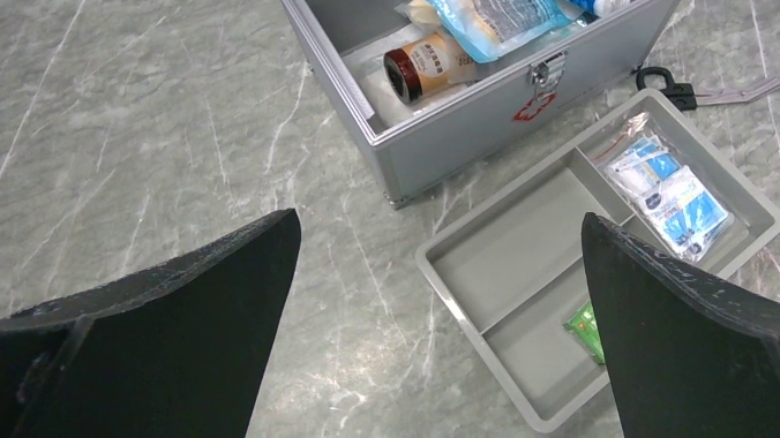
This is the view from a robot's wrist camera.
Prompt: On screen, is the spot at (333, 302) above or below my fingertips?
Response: below

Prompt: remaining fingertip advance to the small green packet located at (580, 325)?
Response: 2.0 in

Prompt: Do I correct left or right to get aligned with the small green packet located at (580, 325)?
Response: right

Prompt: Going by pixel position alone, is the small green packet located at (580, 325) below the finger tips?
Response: yes

